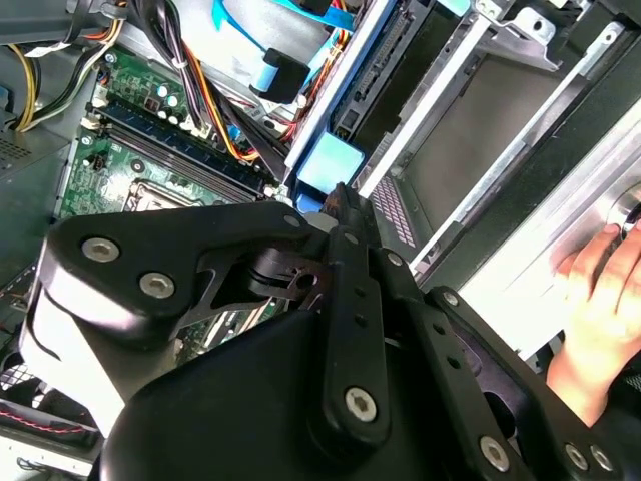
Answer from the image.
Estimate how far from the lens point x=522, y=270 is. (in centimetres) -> 40.6 centimetres
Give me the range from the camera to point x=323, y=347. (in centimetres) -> 7.4 centimetres
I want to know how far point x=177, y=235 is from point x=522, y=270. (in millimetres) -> 402 millimetres
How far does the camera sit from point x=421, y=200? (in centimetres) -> 28.4 centimetres
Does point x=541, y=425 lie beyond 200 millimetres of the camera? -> no
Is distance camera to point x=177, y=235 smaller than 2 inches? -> no
